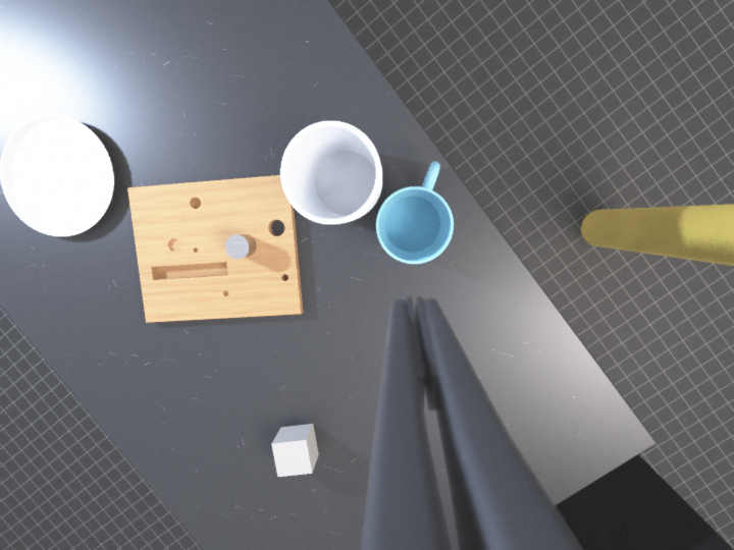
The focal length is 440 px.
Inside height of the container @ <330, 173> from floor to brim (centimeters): 11.6
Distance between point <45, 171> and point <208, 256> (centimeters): 22.9
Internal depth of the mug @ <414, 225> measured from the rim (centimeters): 8.3
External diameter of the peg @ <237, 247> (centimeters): 2.7
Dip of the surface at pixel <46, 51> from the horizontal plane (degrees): 0
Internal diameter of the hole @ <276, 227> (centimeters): 2.0
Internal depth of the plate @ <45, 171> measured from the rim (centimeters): 1.1
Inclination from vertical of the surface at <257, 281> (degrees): 90
